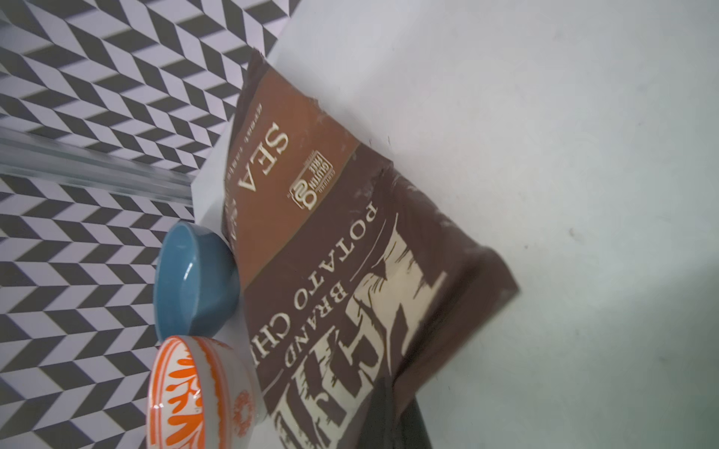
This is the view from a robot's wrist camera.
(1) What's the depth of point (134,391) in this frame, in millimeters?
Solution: 265 mm.
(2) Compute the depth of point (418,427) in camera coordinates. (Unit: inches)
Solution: 2.6 in.
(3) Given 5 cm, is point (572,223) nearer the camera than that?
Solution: No.
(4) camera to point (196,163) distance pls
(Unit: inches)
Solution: 15.7 in.
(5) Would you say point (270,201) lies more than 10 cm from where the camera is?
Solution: Yes.
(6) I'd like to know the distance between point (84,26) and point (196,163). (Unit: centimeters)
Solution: 18.1 cm.
